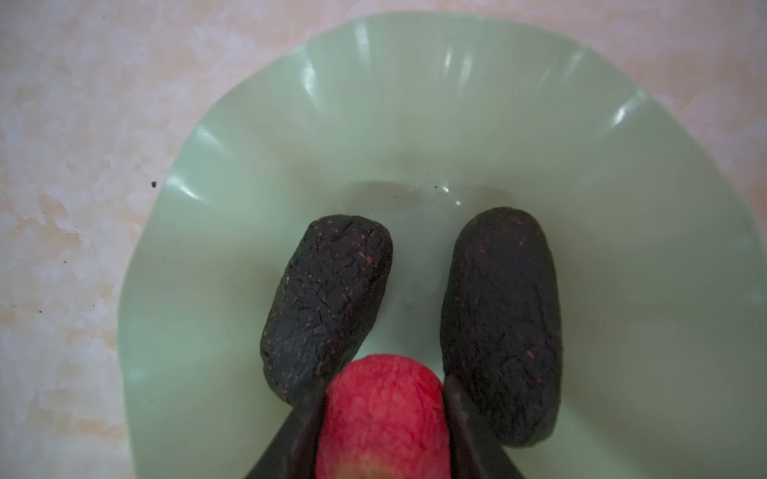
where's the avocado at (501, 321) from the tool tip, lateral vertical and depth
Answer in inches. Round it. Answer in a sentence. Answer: It needs 2 in to the right, 1 in up and 1 in forward.
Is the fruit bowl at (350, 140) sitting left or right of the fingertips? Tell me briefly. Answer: My answer: left.
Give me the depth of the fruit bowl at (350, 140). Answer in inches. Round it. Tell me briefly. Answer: About 5 in from the camera.
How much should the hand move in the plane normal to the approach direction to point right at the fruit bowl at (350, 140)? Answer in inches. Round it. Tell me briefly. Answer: You'd move 1 in to the left and 3 in up.
